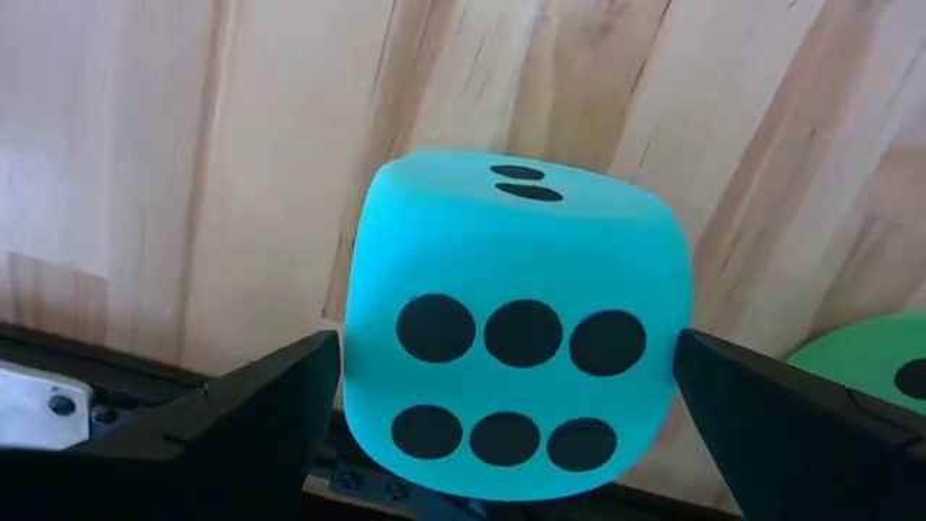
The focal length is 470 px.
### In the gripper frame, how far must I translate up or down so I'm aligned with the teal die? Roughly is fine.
Up 10 millimeters.

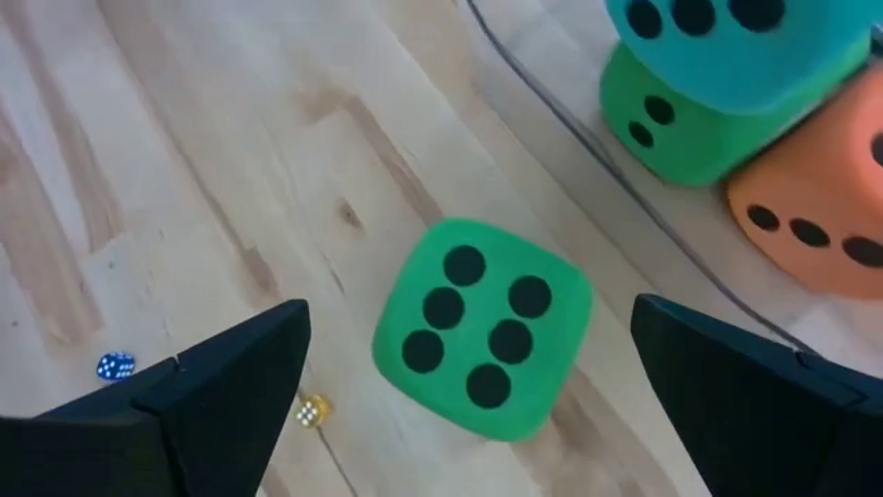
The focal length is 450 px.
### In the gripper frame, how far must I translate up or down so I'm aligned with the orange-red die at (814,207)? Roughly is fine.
Up 5 millimeters.

